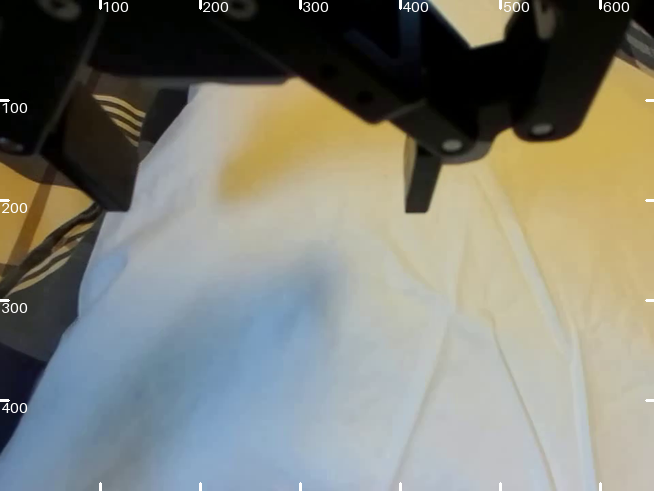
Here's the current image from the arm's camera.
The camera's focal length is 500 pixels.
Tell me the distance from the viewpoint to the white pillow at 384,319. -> 20.5 cm.
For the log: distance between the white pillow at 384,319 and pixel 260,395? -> 5.7 cm.
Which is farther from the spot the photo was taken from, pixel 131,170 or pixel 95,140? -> Pixel 131,170.
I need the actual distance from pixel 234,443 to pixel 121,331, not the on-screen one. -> 6.5 cm.
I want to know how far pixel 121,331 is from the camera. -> 21.0 cm.
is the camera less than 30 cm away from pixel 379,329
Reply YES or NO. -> YES.
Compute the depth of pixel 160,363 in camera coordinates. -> 20.4 cm.
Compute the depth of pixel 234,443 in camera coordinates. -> 19.5 cm.
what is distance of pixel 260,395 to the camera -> 19.7 cm.
